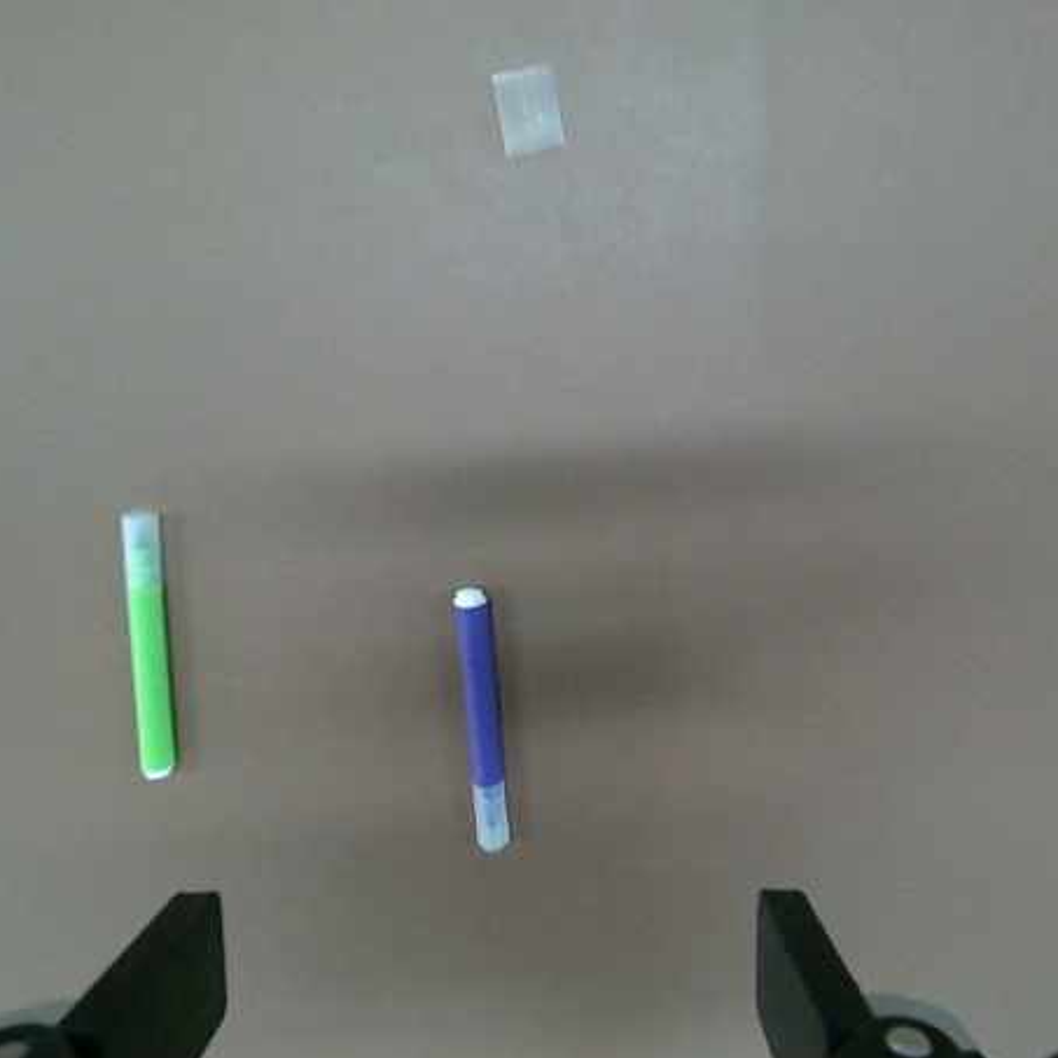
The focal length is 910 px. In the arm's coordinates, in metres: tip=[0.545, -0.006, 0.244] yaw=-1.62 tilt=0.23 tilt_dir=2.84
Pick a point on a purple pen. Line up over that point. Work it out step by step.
Purple pen: at (477, 718)
Where the gripper would land: (558, 535)
Error right in the picture ≈ -0.039 m
Error up in the picture ≈ -0.086 m
Picture right, in the arm's axes = (cos(yaw), sin(yaw)) = (cos(-1.62), sin(-1.62)) = (-0.049, -0.999)
Picture up, in the arm's axes = (-sin(yaw), cos(yaw)) = (0.999, -0.049)
Move = error right · picture right + error up · picture up = -0.039 · (-0.049, -0.999) + (-0.086) · (0.999, -0.049) = (-0.084, 0.043) m
New position = tip + move = (0.545, -0.006) + (-0.084, 0.043) = (0.461, 0.037) m
Distance to move = √((-0.084)² + 0.043²) = 0.094 m
Lined up already (within 0.02 m)? 0.094 ≥ 0.02, so no
